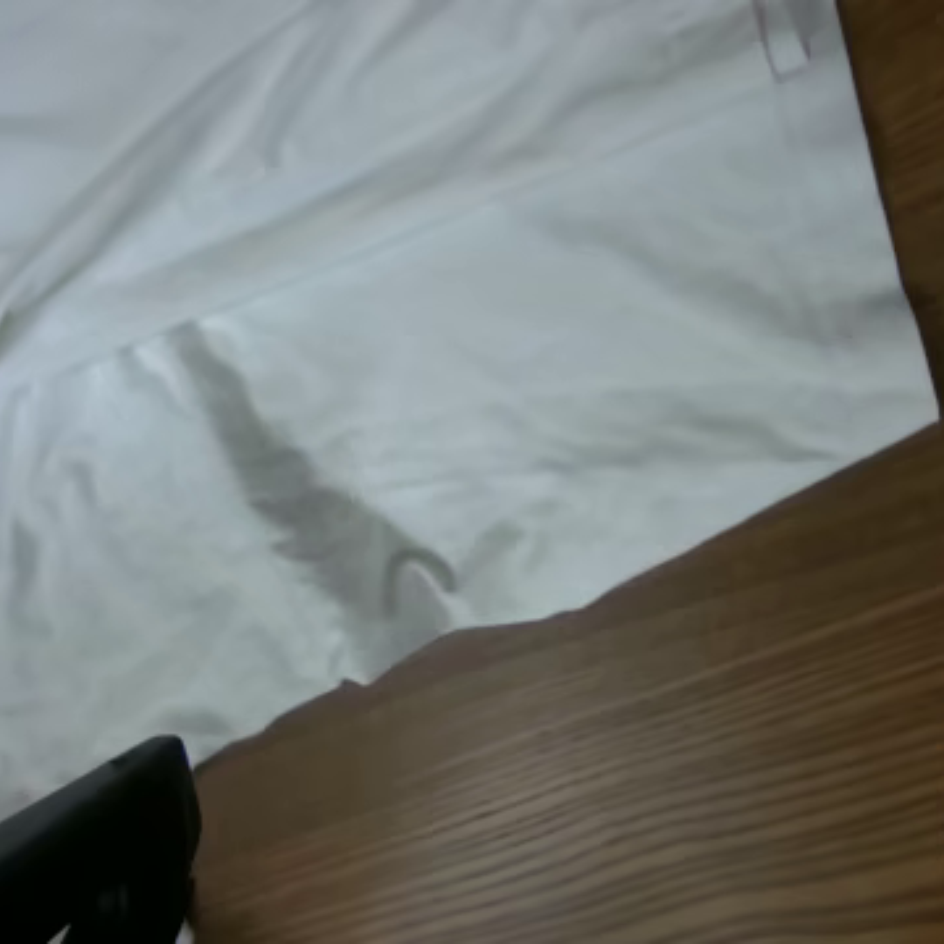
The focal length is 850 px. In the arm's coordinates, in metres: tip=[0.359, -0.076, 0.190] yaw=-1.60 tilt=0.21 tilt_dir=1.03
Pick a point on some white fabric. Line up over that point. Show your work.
White fabric: at (323, 315)
Where the gripper would land: (705, 382)
Gap right in the picture ≈ -0.136 m
Gap up in the picture ≈ 0.018 m
Picture right, in the arm's axes = (cos(yaw), sin(yaw)) = (cos(-1.60), sin(-1.60)) = (-0.029, -1.000)
Picture up, in the arm's axes = (-sin(yaw), cos(yaw)) = (1.000, -0.029)
Move = gap right · picture right + gap up · picture up = -0.136 · (-0.029, -1.000) + 0.018 · (1.000, -0.029) = (0.022, 0.135) m
Goal = tip + move = (0.359, -0.076) + (0.022, 0.135) = (0.381, 0.059) m
Distance to move = √(0.022² + 0.135²) = 0.137 m
Already lined up (within 0.02 m)? 0.137 ≥ 0.02, so no
